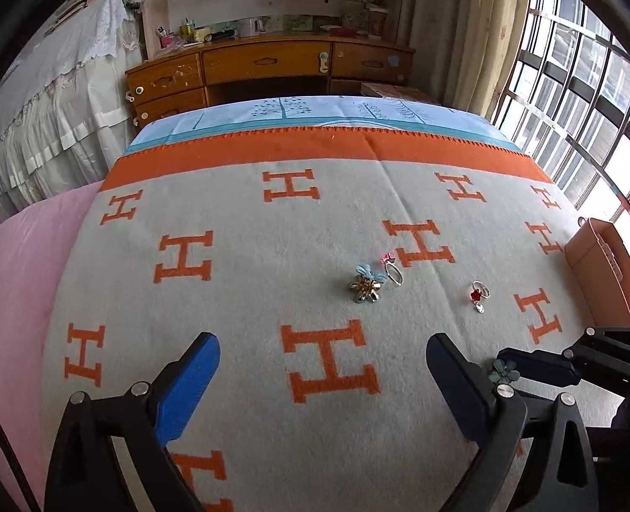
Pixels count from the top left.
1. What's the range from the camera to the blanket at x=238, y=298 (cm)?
The blanket at x=238, y=298 has a depth from the camera of 15.1 cm.
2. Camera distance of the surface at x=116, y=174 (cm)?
The z-distance from the camera to the surface at x=116, y=174 is 23.8 cm.
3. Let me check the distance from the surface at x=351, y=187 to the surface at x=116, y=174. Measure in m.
distance from the surface at x=351, y=187 to the surface at x=116, y=174 is roughly 0.285 m
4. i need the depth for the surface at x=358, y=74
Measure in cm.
From the lens, the surface at x=358, y=74 is about 82.9 cm away.
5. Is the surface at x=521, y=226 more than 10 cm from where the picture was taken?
yes
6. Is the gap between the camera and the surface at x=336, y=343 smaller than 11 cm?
no
